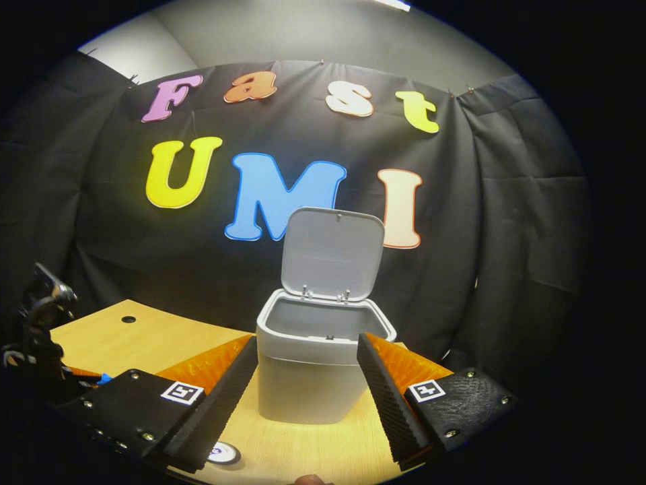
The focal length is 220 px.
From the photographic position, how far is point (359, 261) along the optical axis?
1.407 feet

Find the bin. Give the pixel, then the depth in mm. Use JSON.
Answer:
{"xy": [313, 377], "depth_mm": 249}

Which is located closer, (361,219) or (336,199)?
(361,219)

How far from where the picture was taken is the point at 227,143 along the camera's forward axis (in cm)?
58.8

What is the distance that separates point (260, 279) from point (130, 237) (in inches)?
20.71

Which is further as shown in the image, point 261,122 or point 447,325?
point 447,325

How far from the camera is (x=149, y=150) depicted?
20.46 inches

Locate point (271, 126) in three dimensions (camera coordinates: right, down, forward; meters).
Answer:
(-0.165, -0.448, 0.610)

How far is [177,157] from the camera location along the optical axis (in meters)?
0.56

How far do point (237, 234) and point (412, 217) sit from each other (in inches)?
22.57

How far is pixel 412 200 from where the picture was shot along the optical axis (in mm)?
681

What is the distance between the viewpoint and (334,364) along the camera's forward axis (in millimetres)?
247

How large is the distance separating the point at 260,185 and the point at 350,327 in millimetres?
512

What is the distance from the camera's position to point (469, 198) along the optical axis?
2.255 feet

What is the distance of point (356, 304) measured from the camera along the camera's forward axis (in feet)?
1.43

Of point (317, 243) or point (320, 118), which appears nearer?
point (317, 243)

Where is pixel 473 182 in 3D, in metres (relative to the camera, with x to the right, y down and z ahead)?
(0.623, -0.282, 0.688)

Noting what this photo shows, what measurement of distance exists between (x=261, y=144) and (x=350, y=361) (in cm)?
69.4
